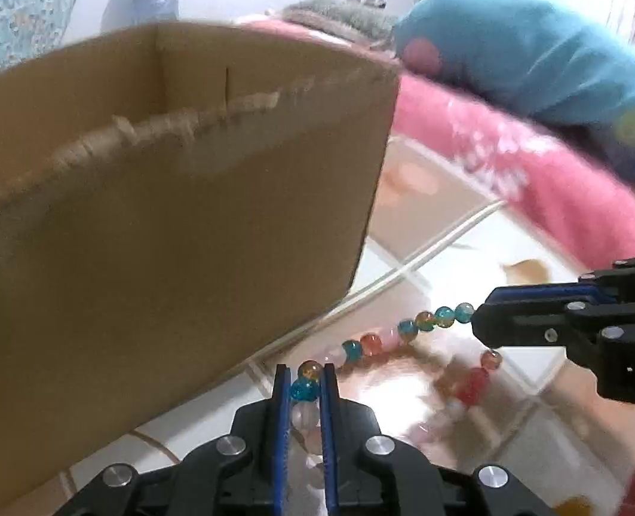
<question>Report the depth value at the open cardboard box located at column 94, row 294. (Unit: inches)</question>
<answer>About 3.1 in.</answer>
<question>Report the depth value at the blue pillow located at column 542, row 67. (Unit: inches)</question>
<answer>About 12.9 in.</answer>
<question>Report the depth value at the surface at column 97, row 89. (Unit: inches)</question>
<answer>About 8.6 in.</answer>
